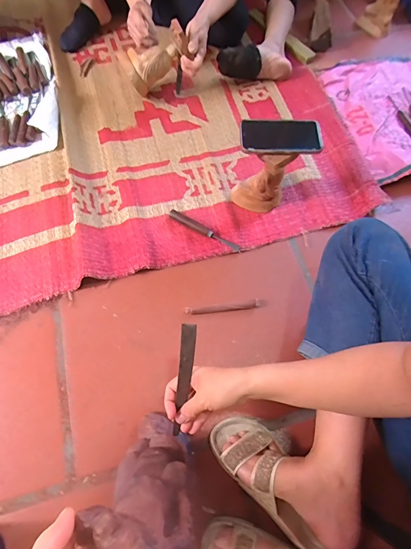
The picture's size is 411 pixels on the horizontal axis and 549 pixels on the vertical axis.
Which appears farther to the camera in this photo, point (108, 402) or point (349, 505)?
point (108, 402)

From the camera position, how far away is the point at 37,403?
572 millimetres

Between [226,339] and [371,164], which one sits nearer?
[226,339]

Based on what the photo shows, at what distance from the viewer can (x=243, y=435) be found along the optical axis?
0.532m

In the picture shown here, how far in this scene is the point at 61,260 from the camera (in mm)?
686

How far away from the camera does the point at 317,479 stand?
426 millimetres

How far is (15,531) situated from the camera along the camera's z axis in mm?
491

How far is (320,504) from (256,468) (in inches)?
3.67

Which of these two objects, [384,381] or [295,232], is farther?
[295,232]

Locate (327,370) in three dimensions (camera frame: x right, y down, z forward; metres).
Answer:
(0.146, 0.114, 0.392)

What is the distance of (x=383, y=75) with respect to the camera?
0.896 meters

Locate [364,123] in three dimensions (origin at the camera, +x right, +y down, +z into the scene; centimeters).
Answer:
(40.8, -38.7, 84.0)

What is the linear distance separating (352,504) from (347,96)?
0.918 m

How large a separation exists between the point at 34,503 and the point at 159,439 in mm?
226

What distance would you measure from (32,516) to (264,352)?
45.6cm

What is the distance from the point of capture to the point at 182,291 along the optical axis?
0.659 meters

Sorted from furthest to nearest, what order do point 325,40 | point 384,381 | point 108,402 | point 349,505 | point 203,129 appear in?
point 325,40 → point 203,129 → point 108,402 → point 349,505 → point 384,381

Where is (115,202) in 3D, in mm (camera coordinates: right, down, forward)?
(-206, -163, 747)

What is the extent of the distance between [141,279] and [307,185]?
0.447m

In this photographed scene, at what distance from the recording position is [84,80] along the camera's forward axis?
0.917m

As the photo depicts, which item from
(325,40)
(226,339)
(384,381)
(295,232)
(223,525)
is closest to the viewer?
(384,381)

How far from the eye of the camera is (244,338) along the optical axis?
636mm

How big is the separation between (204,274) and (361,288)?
31.5cm
